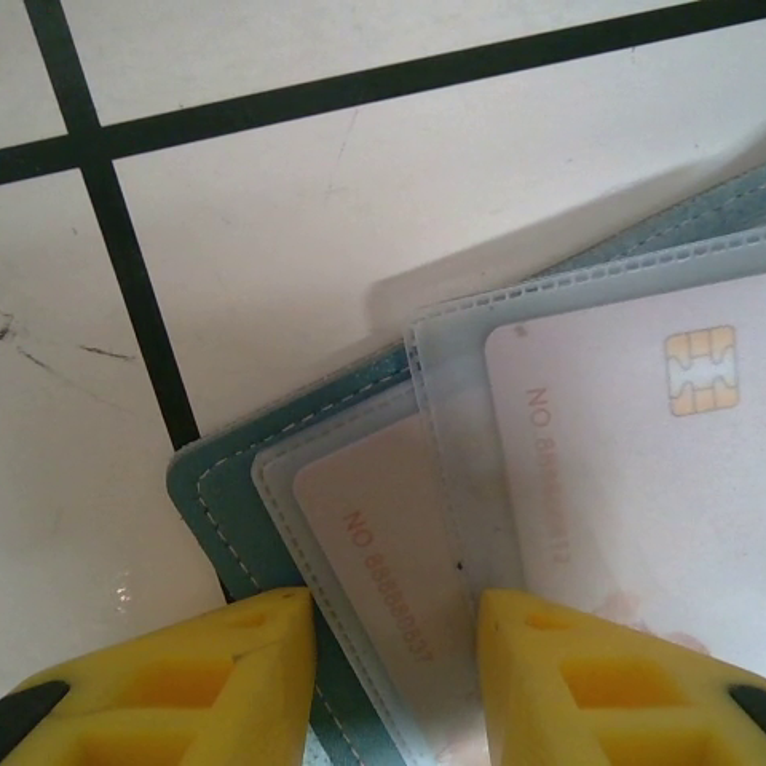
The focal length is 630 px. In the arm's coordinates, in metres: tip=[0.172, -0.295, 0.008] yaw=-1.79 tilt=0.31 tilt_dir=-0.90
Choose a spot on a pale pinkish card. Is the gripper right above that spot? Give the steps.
Pale pinkish card: at (391, 551)
Spot straight below the gripper: (397, 616)
Gap right in the picture ~ -0.002 m
Gap up in the picture ~ 0.013 m
Picture right, in the arm's axes = (cos(yaw), sin(yaw)) = (cos(-1.79), sin(-1.79)) = (-0.217, -0.976)
Picture up, in the arm's axes = (-sin(yaw), cos(yaw)) = (0.976, -0.217)
Move = gap right * picture right + gap up * picture up = -0.002 * (-0.217, -0.976) + 0.013 * (0.976, -0.217) = (0.013, -0.001) m
Goal = tip + move = (0.172, -0.295) + (0.013, -0.001) = (0.185, -0.296) m
Length of the move = sqrt(0.013**2 + (-0.001)**2) = 0.013 m
Lined up (within 0.02 m)? 0.013 < 0.02, so yes
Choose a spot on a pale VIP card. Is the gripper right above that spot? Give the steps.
Pale VIP card: at (710, 479)
Spot straight below the gripper: (397, 616)
Gap right in the picture ~ 0.041 m
Gap up in the picture ~ 0.023 m
Picture right, in the arm's axes = (cos(yaw), sin(yaw)) = (cos(-1.79), sin(-1.79)) = (-0.217, -0.976)
Picture up, in the arm's axes = (-sin(yaw), cos(yaw)) = (0.976, -0.217)
Move = gap right * picture right + gap up * picture up = 0.041 * (-0.217, -0.976) + 0.023 * (0.976, -0.217) = (0.014, -0.045) m
Goal = tip + move = (0.172, -0.295) + (0.014, -0.045) = (0.186, -0.340) m
Length of the move = sqrt(0.014**2 + (-0.045)**2) = 0.047 m
Lined up (within 0.02 m)? 0.047 >= 0.02, so no
